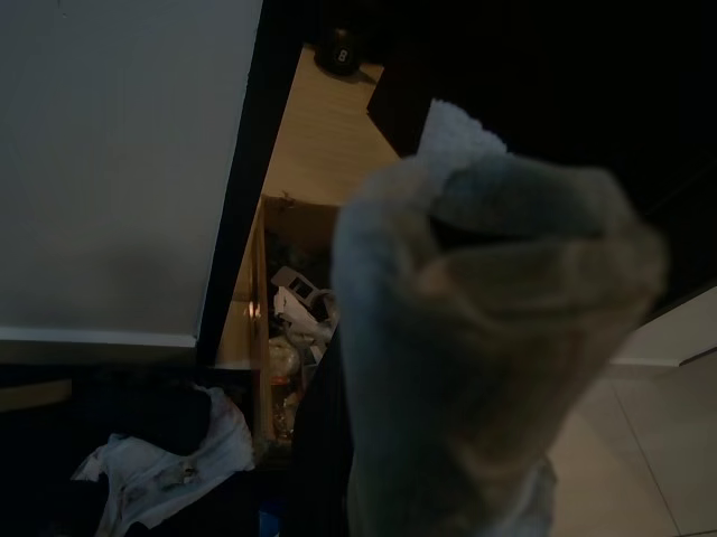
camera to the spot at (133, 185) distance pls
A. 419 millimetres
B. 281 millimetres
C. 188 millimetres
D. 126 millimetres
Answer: A.
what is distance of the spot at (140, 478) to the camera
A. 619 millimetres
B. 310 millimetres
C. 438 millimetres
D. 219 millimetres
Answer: A.
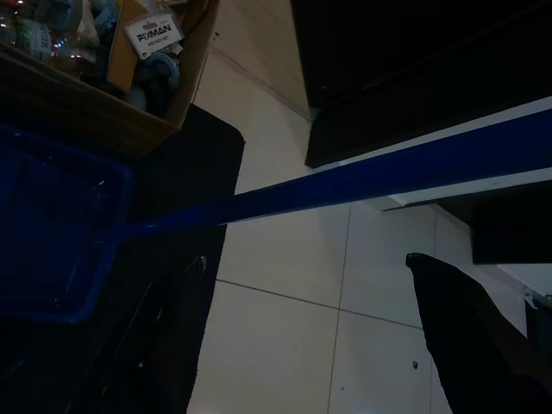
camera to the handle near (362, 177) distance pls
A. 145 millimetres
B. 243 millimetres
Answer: A.
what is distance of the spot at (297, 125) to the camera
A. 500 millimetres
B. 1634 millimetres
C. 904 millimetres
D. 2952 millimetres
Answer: C.
